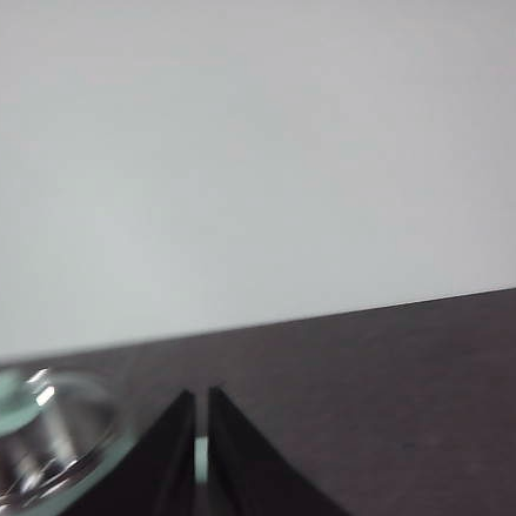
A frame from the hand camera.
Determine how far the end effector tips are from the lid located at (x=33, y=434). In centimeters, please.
30.9 centimeters
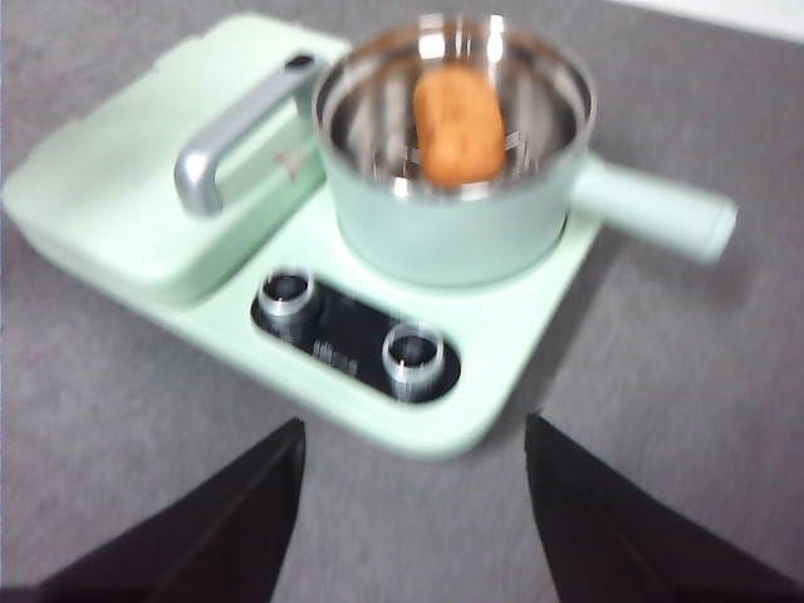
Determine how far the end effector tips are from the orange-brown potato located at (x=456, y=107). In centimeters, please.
23.6 centimeters
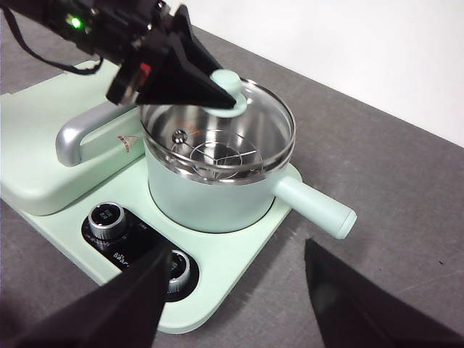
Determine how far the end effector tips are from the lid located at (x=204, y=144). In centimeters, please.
27.6 centimeters
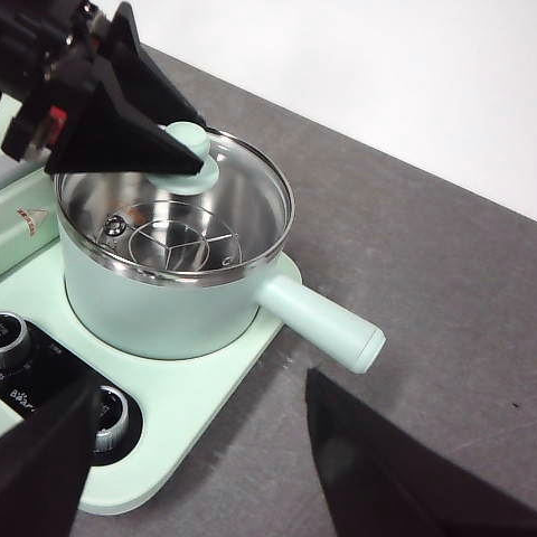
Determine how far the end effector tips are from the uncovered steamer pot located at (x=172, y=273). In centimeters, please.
16.5 centimeters
